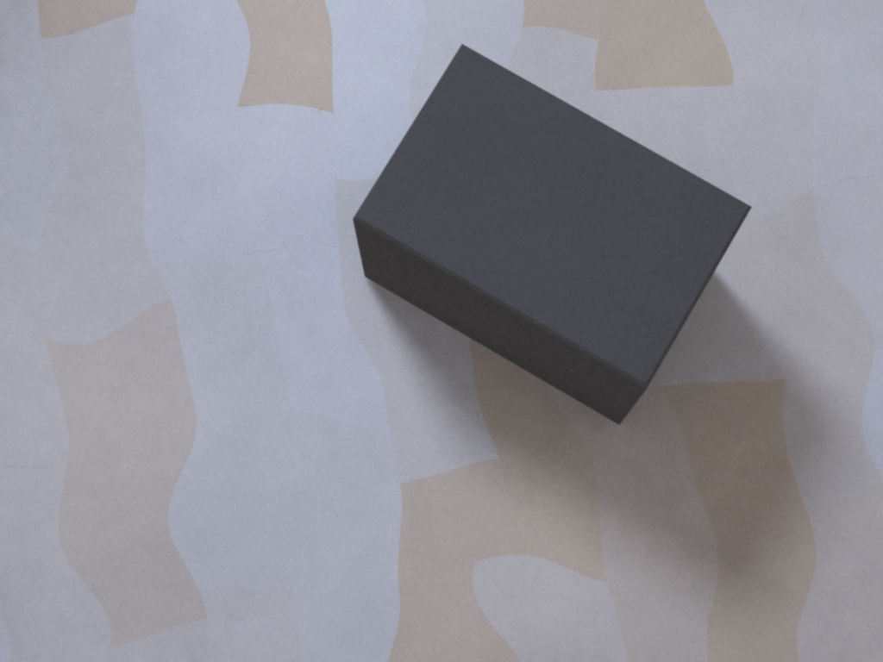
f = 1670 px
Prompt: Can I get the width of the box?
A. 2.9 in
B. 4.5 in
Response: A.

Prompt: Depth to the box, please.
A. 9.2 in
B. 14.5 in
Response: B.

